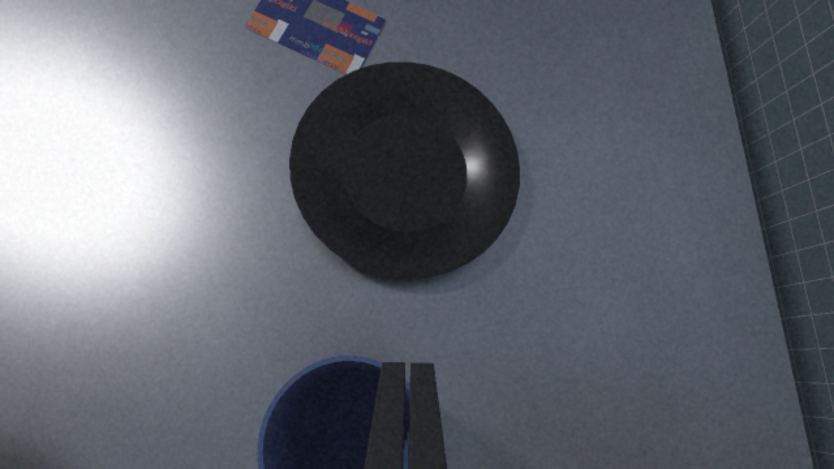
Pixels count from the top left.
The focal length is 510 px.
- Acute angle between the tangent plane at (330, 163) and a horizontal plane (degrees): 27°
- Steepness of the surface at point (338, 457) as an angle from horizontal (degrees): 0°
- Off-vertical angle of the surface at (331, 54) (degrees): 90°
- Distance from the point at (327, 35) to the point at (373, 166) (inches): 4.1 inches
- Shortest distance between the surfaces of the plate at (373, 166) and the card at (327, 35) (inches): 0.6 inches
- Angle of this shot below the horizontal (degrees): 74°
